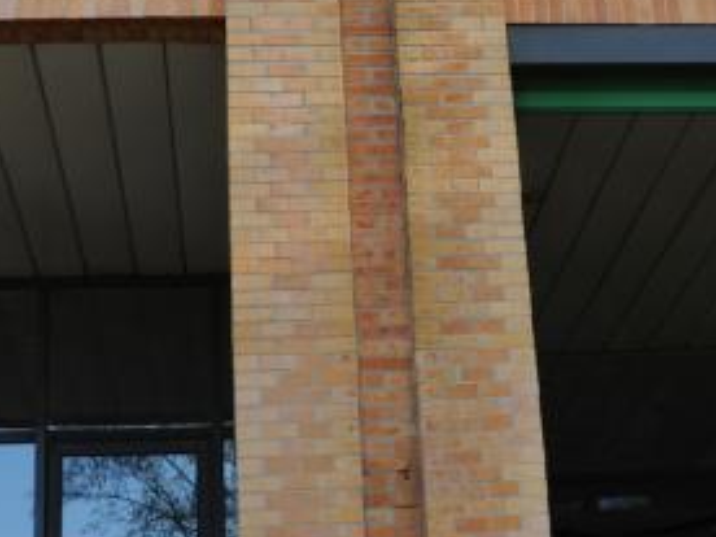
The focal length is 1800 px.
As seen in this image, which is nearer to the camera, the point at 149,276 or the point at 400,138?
the point at 400,138

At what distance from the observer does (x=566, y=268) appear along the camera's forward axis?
34.8 ft

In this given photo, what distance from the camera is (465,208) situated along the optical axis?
25.1 feet

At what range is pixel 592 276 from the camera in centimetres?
1075

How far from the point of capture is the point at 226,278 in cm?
1093

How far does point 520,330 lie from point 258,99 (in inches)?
59.8

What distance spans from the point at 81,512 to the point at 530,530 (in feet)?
13.0

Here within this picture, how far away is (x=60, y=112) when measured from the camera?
8.75 metres

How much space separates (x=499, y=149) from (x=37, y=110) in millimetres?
2363

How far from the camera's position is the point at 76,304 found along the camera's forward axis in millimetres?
10914

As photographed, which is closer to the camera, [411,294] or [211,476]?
[411,294]

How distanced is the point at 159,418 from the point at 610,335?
309cm

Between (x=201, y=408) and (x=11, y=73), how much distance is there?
3010 mm

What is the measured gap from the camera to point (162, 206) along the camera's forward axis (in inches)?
392

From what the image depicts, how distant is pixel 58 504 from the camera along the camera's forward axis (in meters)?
10.5

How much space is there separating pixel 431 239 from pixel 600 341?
4.56 meters

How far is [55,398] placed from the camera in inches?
419

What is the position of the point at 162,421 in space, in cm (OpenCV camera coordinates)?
(-114, 89, 1066)

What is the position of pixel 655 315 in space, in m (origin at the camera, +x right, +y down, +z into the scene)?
(1.91, 0.30, 11.51)

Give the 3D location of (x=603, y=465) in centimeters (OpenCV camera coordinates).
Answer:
(164, 132, 1207)

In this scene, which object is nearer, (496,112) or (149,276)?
(496,112)
